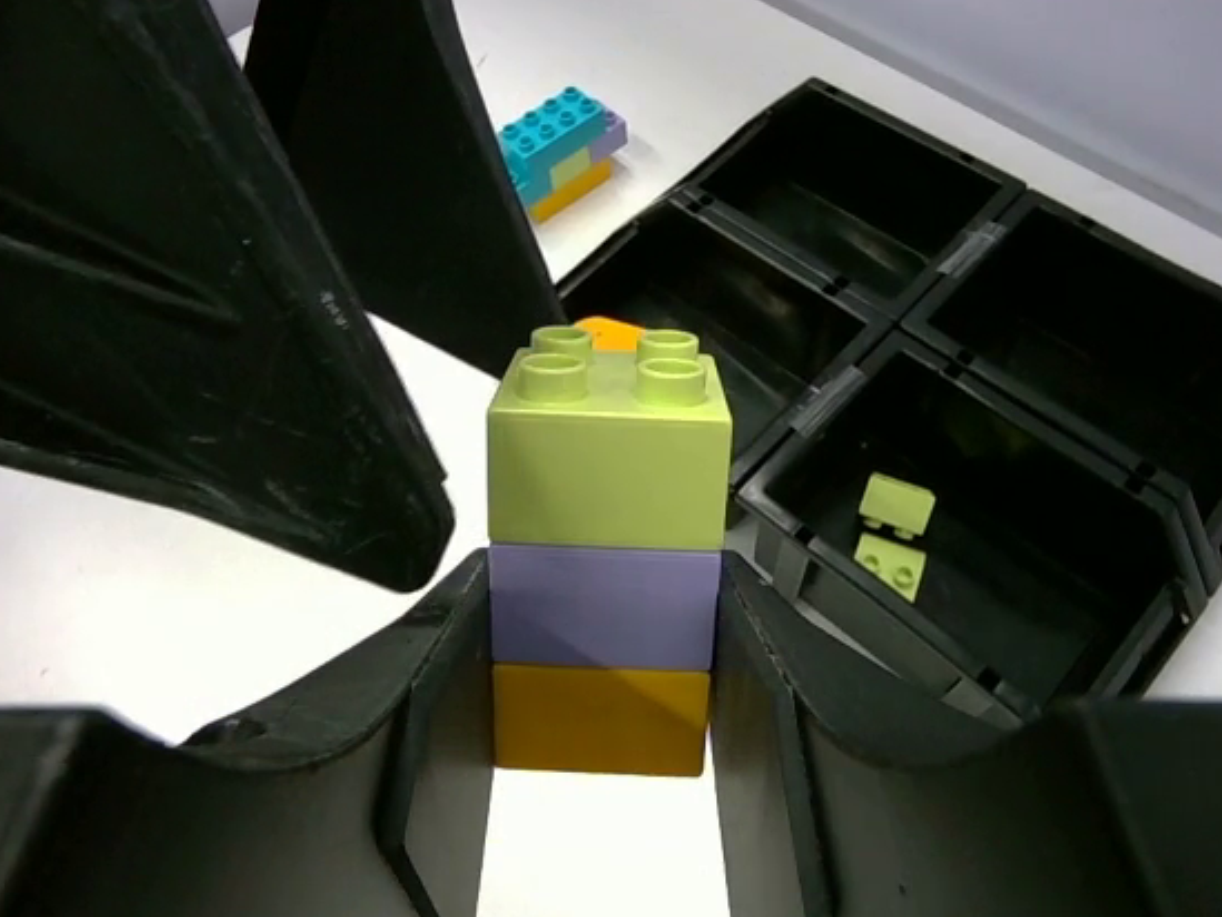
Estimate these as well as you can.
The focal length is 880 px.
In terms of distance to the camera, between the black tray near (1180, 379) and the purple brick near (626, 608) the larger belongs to the black tray.
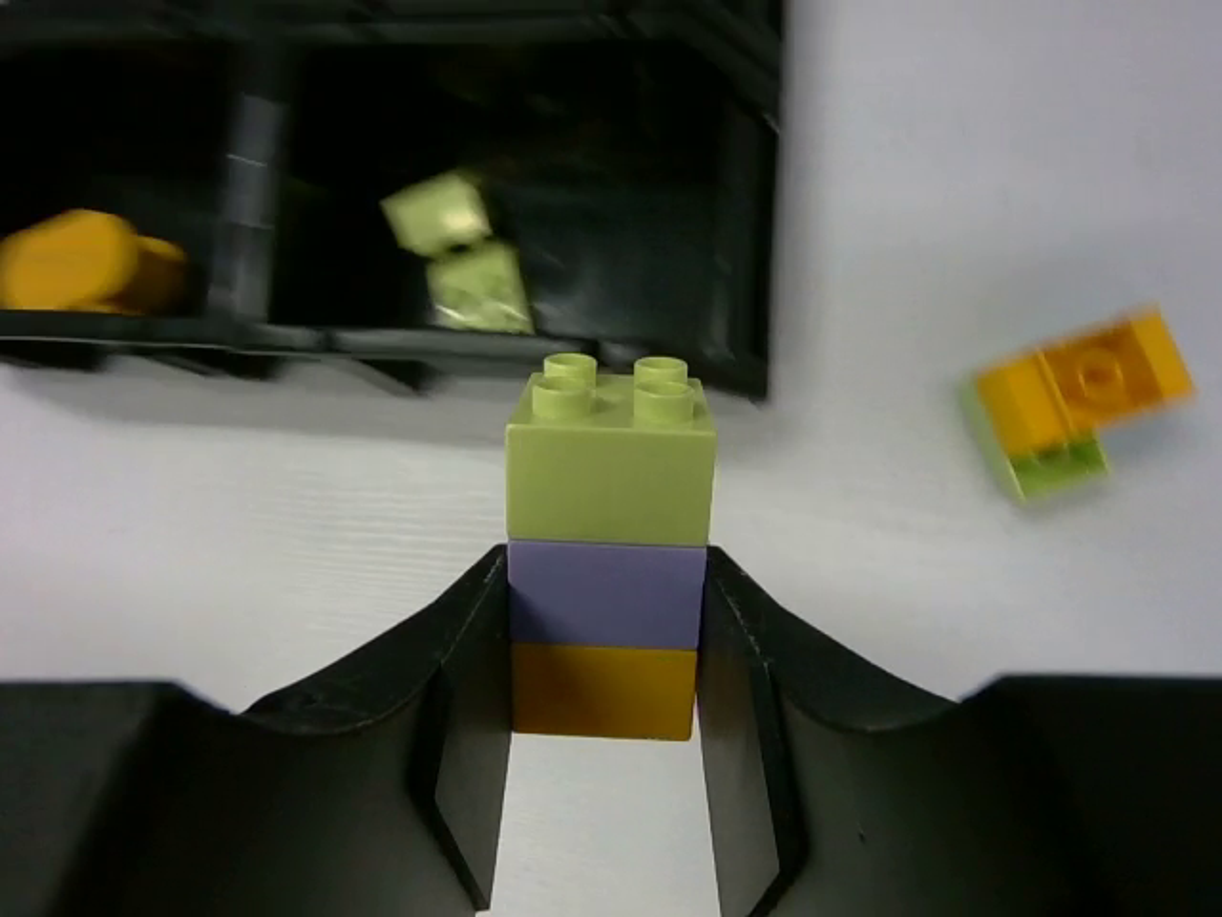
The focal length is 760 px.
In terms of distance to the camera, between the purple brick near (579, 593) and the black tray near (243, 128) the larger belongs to the black tray.
